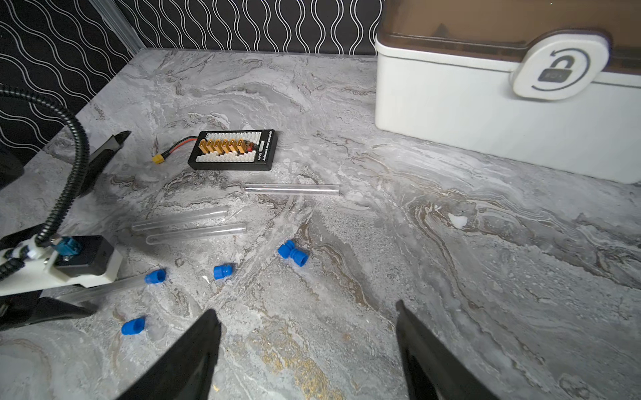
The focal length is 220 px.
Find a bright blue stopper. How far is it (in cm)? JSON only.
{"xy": [223, 271], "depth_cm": 28.6}
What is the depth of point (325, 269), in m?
0.278
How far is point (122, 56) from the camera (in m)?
0.681
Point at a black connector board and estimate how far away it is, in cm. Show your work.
Location: (239, 150)
Edges: (232, 130), (232, 169)
Size in pixels = 169 - 130 = 39 px
Physical size ≈ 6.9 cm
Distance = focal length · physical size / size in pixels = 220 · 6.9 / 39 = 38.9 cm
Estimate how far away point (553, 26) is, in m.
0.182
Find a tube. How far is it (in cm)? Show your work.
Location: (168, 238)
Edges: (146, 241), (246, 227)
Size in pixels = √((246 - 146)² + (241 - 227)²) = 101 px
Physical size ≈ 15.6 cm
Distance = focal length · physical size / size in pixels = 220 · 15.6 / 101 = 34.0 cm
